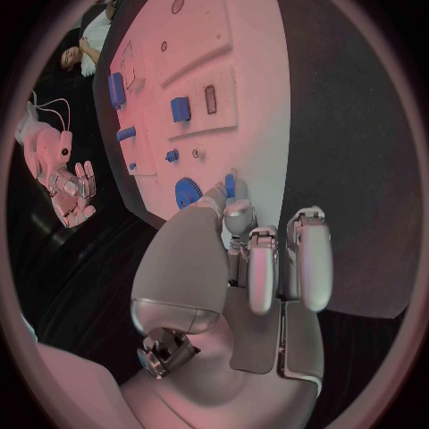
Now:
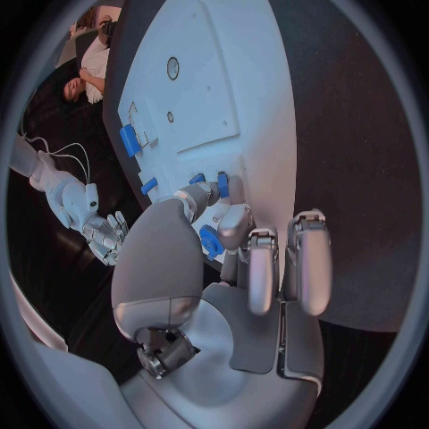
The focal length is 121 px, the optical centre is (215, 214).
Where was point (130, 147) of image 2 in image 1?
[115, 94]
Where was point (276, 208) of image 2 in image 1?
[271, 127]
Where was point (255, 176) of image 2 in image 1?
[246, 89]
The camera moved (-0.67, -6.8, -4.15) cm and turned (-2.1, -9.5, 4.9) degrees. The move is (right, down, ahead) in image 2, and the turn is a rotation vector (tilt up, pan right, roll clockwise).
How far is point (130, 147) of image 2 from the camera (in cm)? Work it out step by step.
Match in image 1: (115, 94)
Lens distortion: too large to triangulate
Depth by eye ≈ 21.6 cm
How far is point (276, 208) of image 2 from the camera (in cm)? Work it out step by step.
Match in image 1: (271, 127)
Lens distortion: too large to triangulate
Depth by eye ≈ 12.4 cm
